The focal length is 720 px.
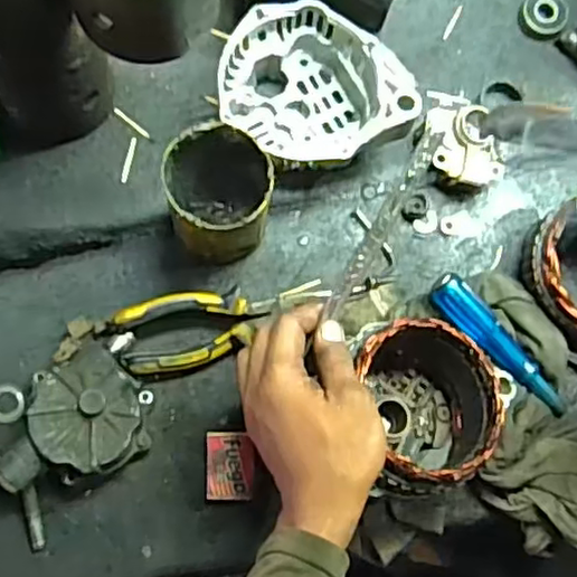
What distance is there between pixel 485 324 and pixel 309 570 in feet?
0.829

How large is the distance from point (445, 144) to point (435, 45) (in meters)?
0.117

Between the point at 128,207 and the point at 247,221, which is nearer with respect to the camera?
the point at 247,221

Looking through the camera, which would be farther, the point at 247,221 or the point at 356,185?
the point at 356,185

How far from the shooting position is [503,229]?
62.7cm

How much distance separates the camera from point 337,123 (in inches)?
24.45

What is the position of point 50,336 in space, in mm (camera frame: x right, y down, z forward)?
(-192, 41, 588)

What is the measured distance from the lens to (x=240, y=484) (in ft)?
1.818

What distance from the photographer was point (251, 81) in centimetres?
61.8

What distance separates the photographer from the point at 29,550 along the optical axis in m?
0.552

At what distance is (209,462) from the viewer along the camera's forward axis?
0.560 meters

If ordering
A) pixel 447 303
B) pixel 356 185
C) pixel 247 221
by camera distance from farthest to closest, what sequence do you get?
pixel 356 185 → pixel 447 303 → pixel 247 221

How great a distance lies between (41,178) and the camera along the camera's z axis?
23.85 inches

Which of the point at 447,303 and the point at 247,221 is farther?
the point at 447,303

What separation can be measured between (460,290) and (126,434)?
0.276 meters

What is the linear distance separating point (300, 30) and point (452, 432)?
0.343 meters

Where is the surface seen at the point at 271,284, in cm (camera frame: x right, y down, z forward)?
(-1.4, -0.1, 60.3)

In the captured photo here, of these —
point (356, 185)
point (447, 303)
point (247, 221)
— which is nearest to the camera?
point (247, 221)

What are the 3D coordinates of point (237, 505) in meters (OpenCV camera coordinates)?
(-0.041, 0.178, 0.574)

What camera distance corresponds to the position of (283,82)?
24.56 inches

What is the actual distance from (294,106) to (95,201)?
182 mm

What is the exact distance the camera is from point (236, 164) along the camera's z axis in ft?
1.880

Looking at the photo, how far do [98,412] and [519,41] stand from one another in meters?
0.485
